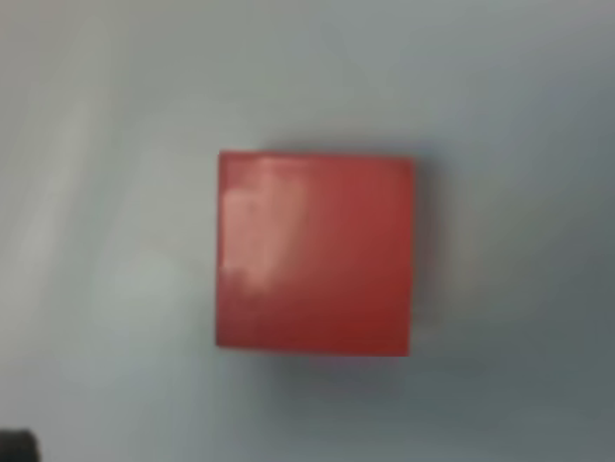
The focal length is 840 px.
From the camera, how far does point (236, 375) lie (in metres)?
0.215

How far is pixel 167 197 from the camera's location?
8.43 inches

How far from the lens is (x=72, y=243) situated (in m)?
0.217

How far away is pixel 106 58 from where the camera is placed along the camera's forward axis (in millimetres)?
214

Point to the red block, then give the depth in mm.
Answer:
(315,254), 172 mm

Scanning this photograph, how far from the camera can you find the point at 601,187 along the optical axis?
0.206 meters

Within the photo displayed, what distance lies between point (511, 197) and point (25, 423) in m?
0.137

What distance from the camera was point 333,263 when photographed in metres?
0.172

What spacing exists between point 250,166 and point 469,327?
0.243ft

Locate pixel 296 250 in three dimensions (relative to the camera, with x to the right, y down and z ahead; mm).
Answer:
(-2, 4, 172)

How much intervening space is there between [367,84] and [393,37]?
1.3 centimetres

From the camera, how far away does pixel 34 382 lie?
0.718 feet

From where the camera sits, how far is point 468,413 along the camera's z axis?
21.0 centimetres

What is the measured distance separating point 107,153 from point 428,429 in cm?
10.7

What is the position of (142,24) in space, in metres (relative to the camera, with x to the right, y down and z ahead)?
(-0.041, -0.051, 0.213)
